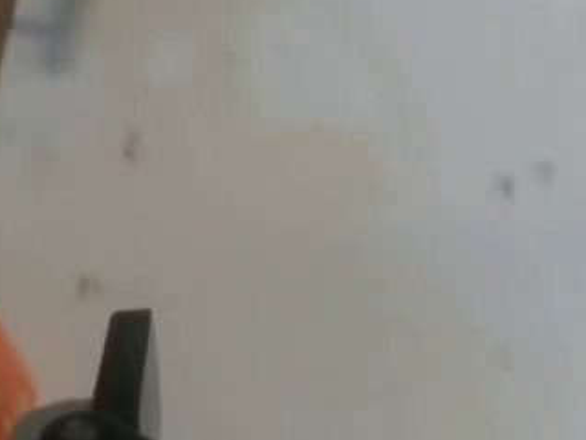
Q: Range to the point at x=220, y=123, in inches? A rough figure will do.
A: approximately 21 inches
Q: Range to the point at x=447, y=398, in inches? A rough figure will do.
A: approximately 19 inches
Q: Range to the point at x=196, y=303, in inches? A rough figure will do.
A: approximately 20 inches
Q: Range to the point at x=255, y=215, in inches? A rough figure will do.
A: approximately 21 inches
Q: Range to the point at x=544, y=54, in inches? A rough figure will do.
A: approximately 22 inches
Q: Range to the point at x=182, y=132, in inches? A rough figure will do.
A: approximately 21 inches
